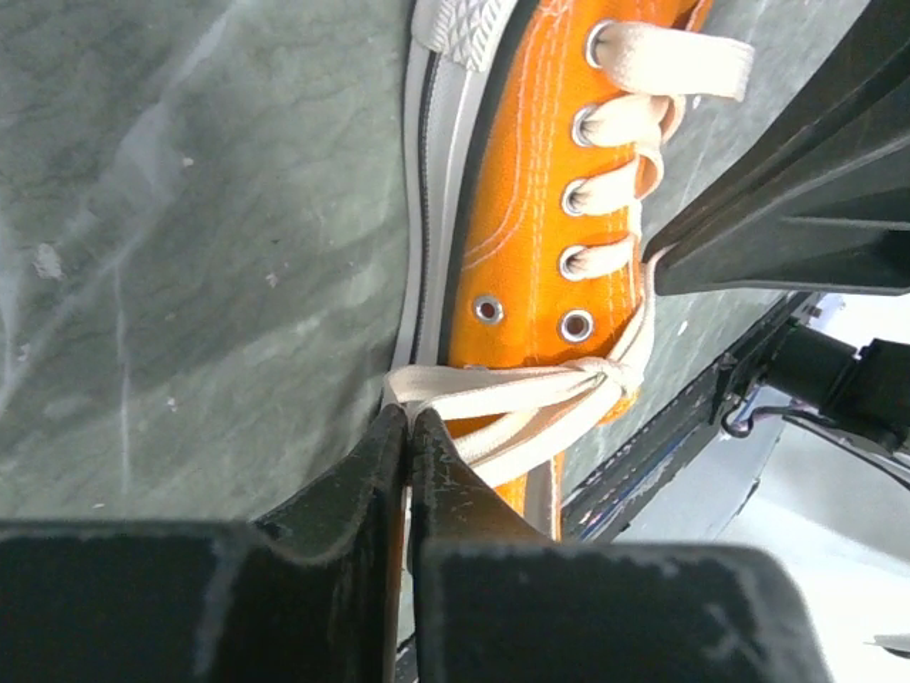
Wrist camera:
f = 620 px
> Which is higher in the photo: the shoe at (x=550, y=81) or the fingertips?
The shoe at (x=550, y=81)
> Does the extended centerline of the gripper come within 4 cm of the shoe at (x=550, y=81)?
No
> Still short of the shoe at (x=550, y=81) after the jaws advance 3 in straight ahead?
No
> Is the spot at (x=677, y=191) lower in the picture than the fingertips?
No
